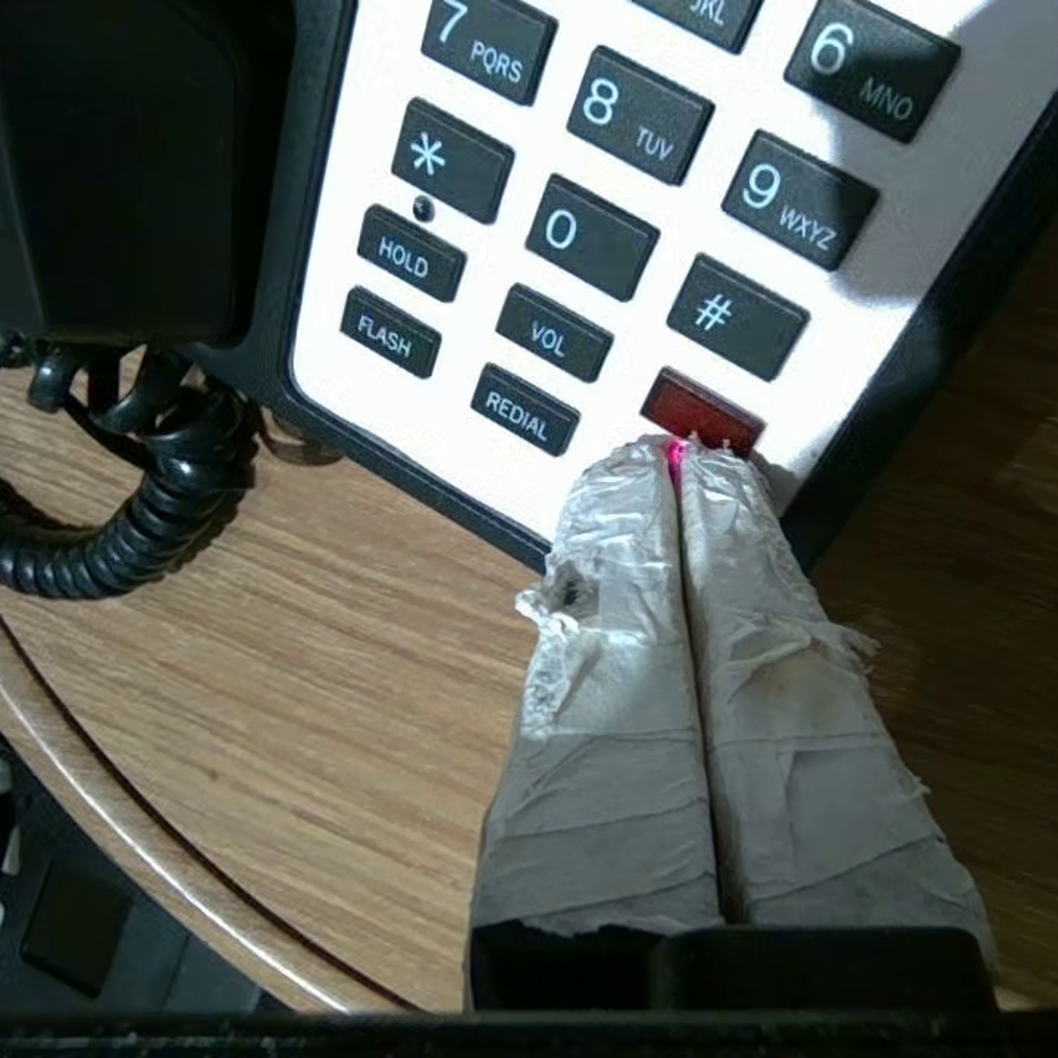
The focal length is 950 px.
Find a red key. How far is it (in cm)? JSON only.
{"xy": [704, 410], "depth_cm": 12.3}
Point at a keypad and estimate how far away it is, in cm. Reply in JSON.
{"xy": [598, 163], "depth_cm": 11.3}
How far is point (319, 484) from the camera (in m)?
0.191
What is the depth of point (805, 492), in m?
0.124
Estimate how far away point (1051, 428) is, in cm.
14.4
